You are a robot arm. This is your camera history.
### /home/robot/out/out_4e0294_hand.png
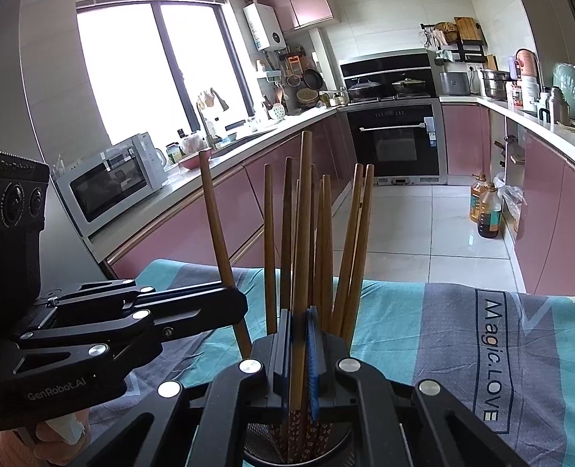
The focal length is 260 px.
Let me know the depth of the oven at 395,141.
2.01 m
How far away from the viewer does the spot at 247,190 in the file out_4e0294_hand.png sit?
1.16 m
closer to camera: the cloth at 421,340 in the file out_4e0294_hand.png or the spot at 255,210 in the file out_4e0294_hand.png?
The cloth at 421,340 in the file out_4e0294_hand.png
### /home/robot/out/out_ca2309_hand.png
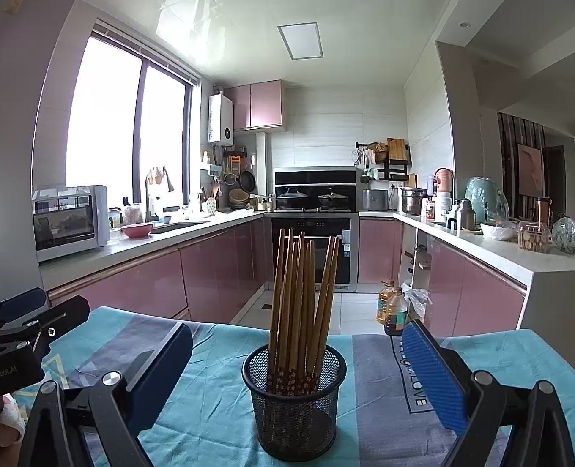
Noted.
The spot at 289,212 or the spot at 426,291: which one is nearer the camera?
The spot at 426,291
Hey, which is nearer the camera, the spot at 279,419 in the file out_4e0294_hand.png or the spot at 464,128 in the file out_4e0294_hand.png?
The spot at 279,419 in the file out_4e0294_hand.png
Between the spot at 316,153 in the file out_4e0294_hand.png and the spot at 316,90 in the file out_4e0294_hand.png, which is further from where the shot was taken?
The spot at 316,90 in the file out_4e0294_hand.png
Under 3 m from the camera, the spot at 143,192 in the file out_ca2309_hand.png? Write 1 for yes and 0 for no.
1
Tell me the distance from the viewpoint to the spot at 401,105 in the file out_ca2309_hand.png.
2.57 m
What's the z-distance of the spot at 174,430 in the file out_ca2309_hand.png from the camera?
0.20 m
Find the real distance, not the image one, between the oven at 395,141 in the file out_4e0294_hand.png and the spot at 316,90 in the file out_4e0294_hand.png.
1.05 m
